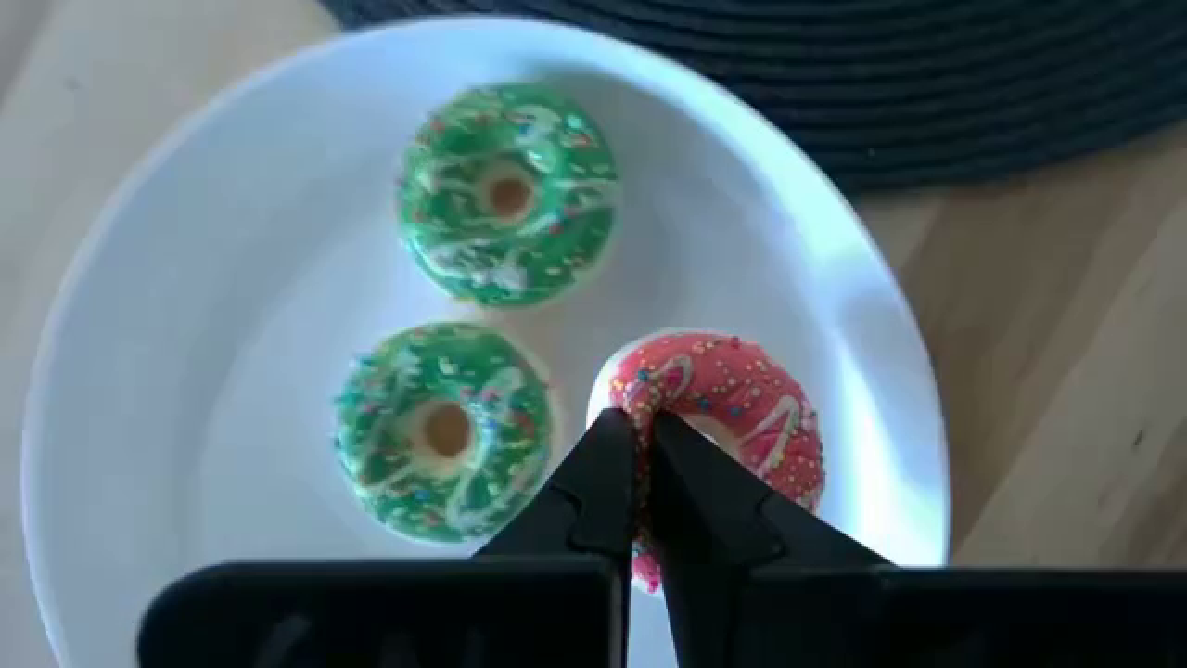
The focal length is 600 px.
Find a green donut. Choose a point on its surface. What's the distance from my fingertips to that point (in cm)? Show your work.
Where the fingertips would meet: pixel (654, 445), depth: about 11.0 cm
Green donut: pixel (510, 490), depth: about 12.6 cm
Forward = object depth - fingertip depth = 12.6 - 11.0 = 1.6 cm
Right of the fingertips: about -2.8 cm
Down from the fingertips: about 1.2 cm
Total distance = sqrt(forward^2 + right^2 + down^2) = sqrt(1.6^2 + (-2.8)^2 + 1.2^2) = 3.4 cm
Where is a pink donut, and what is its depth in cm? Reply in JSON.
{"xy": [744, 418], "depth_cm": 10.7}
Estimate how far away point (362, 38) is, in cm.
12.4
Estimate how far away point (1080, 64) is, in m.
0.136
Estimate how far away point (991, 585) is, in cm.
3.5
